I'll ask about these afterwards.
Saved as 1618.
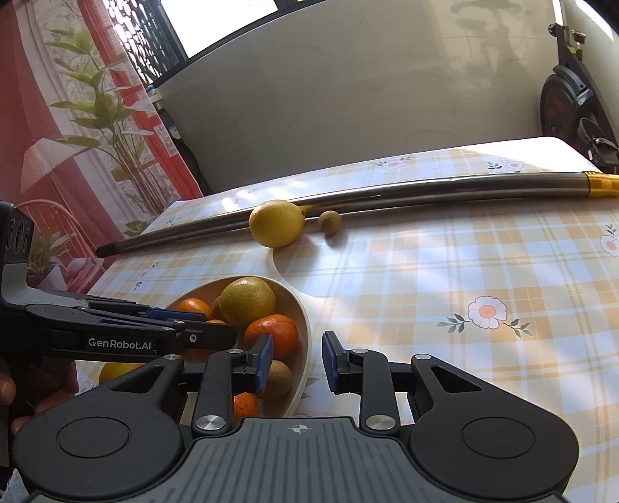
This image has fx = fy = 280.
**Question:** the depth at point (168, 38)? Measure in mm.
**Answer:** 1275 millimetres

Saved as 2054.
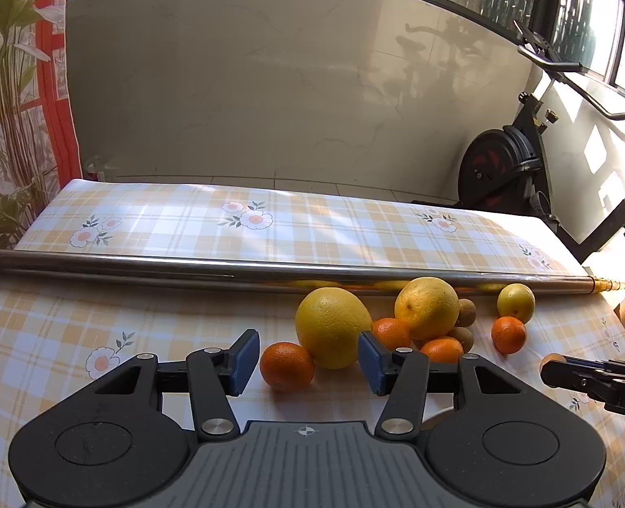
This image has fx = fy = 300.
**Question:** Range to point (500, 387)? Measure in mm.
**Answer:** 72 millimetres

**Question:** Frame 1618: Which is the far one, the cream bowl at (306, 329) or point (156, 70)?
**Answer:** point (156, 70)

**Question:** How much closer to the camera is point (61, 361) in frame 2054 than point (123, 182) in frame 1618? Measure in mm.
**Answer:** 701 millimetres

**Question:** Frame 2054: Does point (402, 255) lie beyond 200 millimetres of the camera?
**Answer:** yes

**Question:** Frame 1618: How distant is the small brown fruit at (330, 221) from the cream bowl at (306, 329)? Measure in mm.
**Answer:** 151 millimetres

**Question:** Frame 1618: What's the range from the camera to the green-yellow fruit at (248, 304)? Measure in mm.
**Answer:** 222 millimetres

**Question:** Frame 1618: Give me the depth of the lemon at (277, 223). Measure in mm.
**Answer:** 312 millimetres

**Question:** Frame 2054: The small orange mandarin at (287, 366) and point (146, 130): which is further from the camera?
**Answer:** point (146, 130)

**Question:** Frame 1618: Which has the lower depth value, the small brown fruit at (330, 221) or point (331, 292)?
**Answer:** point (331, 292)

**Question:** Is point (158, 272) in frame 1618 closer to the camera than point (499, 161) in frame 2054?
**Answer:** yes

